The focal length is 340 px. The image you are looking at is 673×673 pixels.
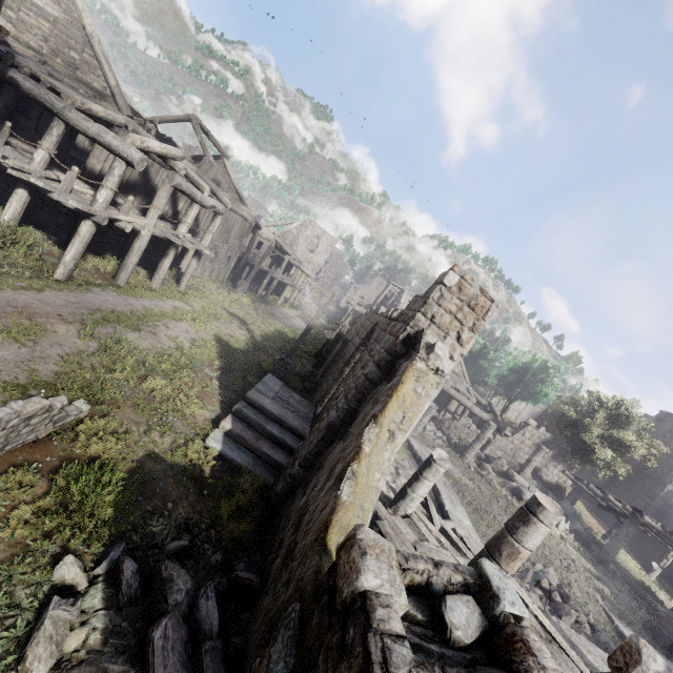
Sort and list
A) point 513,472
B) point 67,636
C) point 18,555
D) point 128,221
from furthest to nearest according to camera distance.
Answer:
point 513,472
point 128,221
point 18,555
point 67,636

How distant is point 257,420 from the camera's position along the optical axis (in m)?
9.98

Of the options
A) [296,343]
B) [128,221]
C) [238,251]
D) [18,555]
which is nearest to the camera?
[18,555]

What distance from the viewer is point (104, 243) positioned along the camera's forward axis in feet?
47.7

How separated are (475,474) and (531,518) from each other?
14.5m

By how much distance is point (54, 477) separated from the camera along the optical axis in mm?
5301

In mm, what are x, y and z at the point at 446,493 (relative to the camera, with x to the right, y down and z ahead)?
(4131, 5909, 12648)

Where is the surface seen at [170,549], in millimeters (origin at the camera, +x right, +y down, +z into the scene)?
(-2819, 3624, 5727)

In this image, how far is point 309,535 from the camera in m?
5.04

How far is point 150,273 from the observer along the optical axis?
16.6 metres

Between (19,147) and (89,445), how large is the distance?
1221 cm

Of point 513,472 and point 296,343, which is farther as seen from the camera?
point 513,472

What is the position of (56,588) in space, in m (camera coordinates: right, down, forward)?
(-3.73, 3.35, 4.48)

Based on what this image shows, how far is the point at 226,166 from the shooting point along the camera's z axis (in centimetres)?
2653

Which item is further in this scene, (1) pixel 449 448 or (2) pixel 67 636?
(1) pixel 449 448

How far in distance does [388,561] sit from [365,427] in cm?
325

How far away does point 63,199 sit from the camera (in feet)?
35.3

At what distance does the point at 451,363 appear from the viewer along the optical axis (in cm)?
718

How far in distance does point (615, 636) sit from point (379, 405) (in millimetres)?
14512

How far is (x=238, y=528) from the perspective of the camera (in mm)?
7051

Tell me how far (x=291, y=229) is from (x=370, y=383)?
3286cm

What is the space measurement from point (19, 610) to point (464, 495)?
15704 mm

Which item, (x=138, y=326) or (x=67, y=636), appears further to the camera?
(x=138, y=326)
